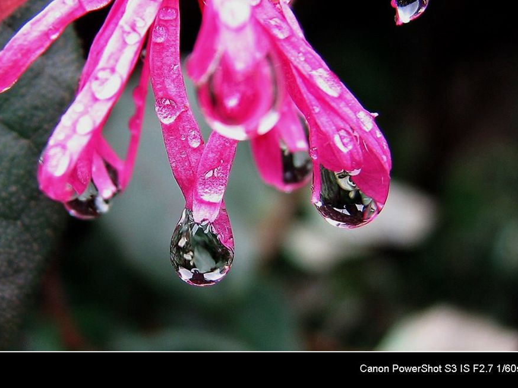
Am I right that the flower petal @ (182,117) is closer to the camera than the point at (25,231), or not?
yes
Depth to the hanging water droplet @ (242,97), please.
It's roughly 6.2 cm from the lens.
What distance is the point at (173,146) from the camera at?
Around 7.1 cm.
what is distance of the point at (195,192) to the camera
Its depth is about 7.0 cm.
What's the range from the camera to the point at (237,129)?
I'd estimate 6.2 cm.
